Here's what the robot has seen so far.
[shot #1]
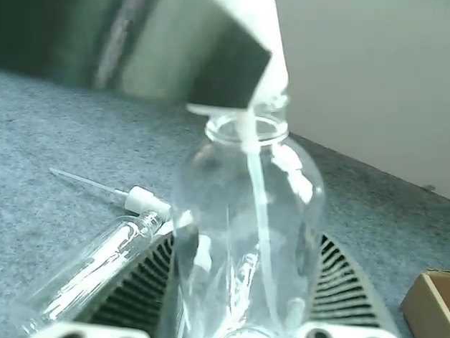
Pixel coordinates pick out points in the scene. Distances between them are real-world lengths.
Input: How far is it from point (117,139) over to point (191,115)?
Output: 13.1 cm
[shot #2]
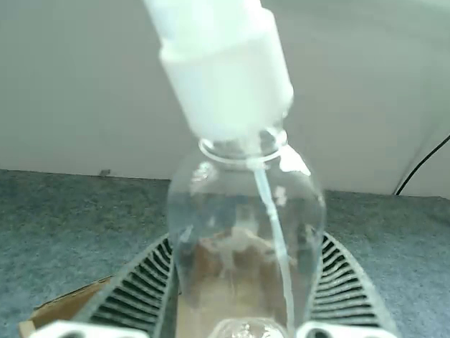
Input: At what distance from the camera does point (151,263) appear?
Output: 9.3 cm
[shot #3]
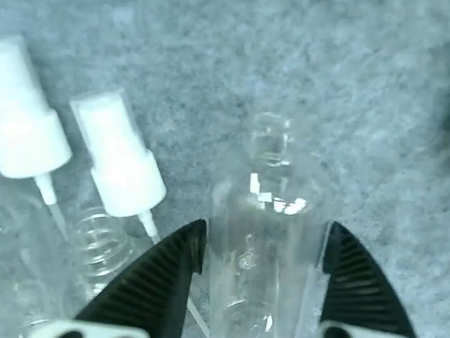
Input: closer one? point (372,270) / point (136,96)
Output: point (372,270)
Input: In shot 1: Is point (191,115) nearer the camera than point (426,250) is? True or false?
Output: false
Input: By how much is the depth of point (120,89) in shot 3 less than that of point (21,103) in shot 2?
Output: 20.7 cm
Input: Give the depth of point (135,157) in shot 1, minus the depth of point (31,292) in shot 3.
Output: 21.9 cm
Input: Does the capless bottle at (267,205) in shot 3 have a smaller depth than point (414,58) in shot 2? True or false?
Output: true
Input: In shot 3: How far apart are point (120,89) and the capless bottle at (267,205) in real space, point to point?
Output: 7.0 cm
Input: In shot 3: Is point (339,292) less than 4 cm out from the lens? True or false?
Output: false
